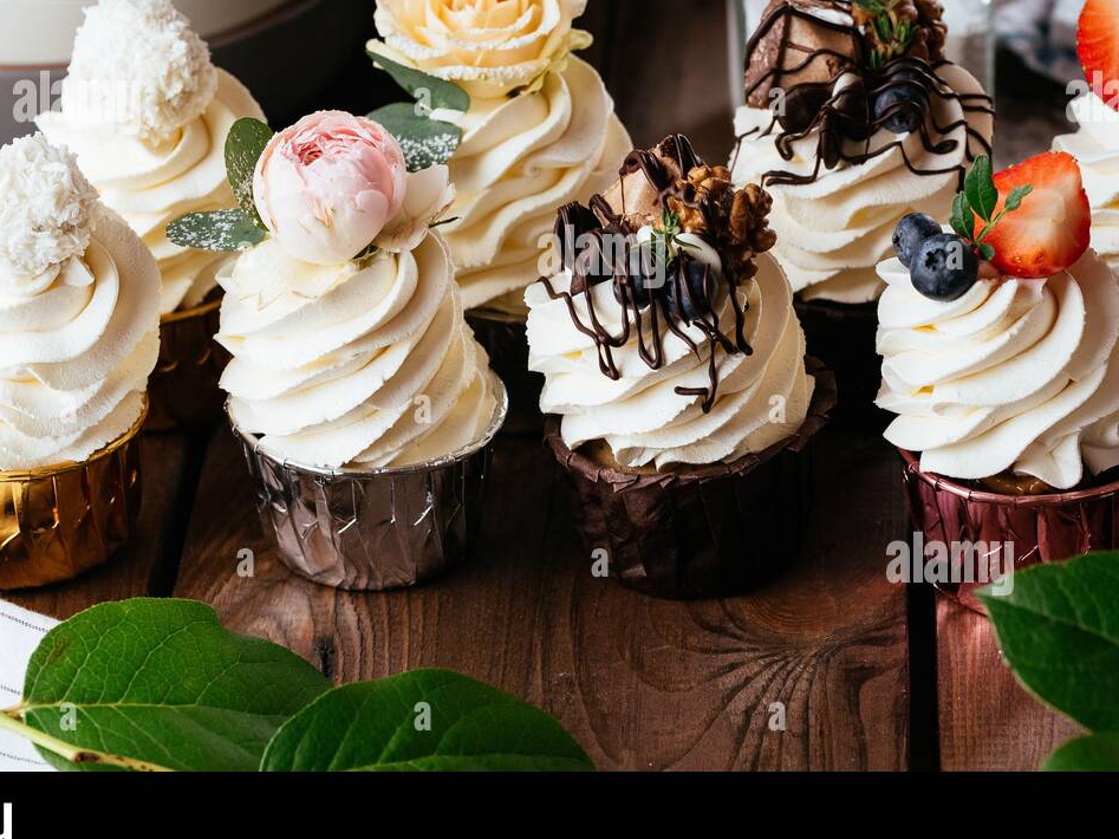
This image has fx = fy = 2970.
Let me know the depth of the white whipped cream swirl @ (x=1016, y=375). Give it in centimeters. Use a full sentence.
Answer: The camera sees the white whipped cream swirl @ (x=1016, y=375) at a depth of 69.4 cm.
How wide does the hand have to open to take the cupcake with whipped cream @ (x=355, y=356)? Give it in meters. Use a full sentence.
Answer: The width of the cupcake with whipped cream @ (x=355, y=356) is 0.060 m.
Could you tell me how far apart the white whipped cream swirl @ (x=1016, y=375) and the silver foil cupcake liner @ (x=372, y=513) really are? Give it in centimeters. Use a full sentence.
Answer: As the crow flies, the white whipped cream swirl @ (x=1016, y=375) to the silver foil cupcake liner @ (x=372, y=513) is 15.9 cm.
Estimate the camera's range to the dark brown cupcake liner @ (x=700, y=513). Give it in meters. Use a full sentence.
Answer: From the viewpoint of this photo, the dark brown cupcake liner @ (x=700, y=513) is 0.716 m away.
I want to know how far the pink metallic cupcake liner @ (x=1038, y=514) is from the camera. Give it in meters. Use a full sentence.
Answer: The pink metallic cupcake liner @ (x=1038, y=514) has a depth from the camera of 0.706 m.
